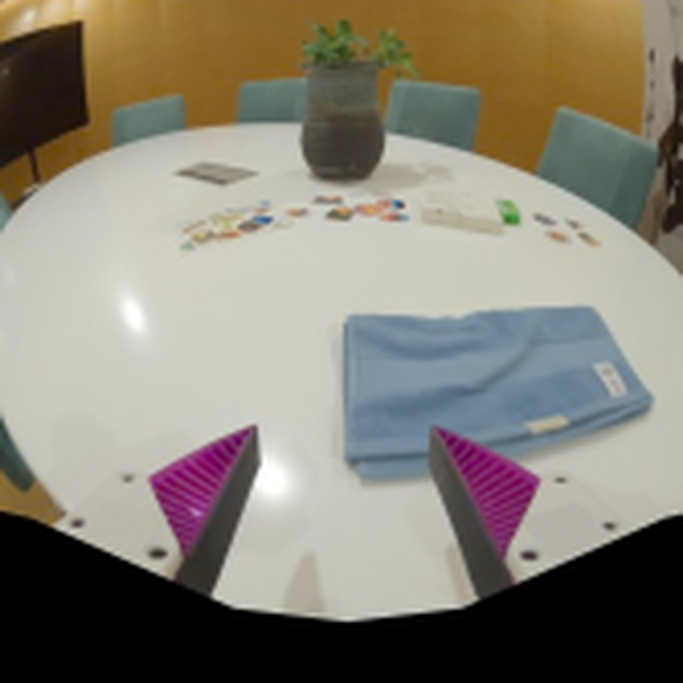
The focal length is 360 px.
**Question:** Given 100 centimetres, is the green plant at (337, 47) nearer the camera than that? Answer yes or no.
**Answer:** Yes.

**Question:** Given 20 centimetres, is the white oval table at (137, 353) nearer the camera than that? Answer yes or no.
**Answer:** No.

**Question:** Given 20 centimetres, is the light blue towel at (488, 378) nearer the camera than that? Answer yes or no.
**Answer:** No.

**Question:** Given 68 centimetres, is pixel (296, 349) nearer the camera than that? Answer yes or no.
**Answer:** Yes.

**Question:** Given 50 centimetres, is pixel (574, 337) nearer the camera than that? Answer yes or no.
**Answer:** Yes.

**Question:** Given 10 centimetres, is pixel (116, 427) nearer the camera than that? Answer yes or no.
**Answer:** No.

